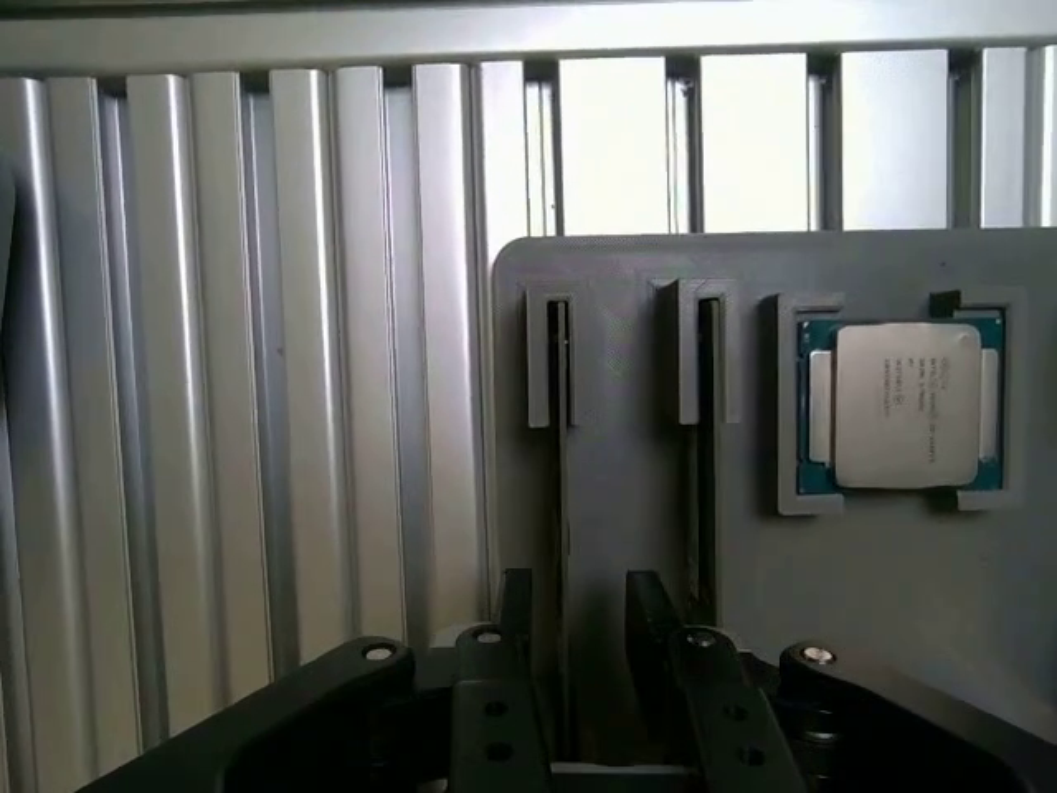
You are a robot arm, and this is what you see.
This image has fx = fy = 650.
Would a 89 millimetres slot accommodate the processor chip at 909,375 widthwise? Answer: yep
